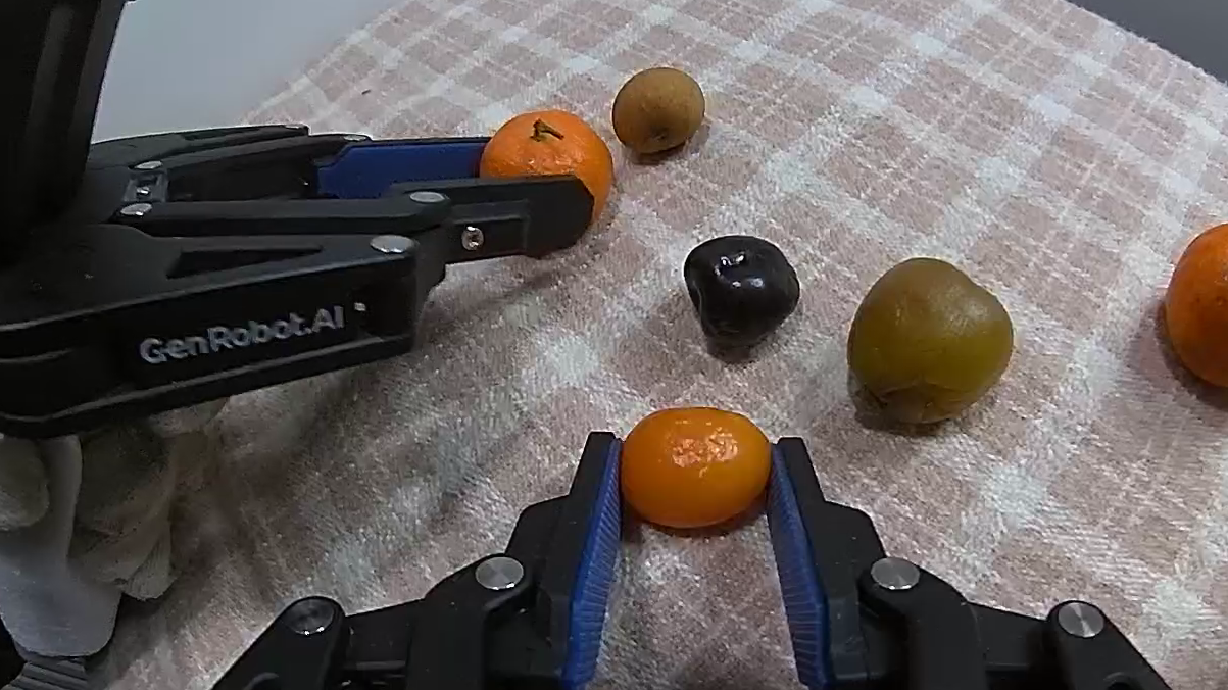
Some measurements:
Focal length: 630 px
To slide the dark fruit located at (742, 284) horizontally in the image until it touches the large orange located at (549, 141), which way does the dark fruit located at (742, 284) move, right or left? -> left
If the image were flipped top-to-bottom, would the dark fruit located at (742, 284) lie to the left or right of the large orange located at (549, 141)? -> right
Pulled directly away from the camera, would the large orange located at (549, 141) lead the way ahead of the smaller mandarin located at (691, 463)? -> yes
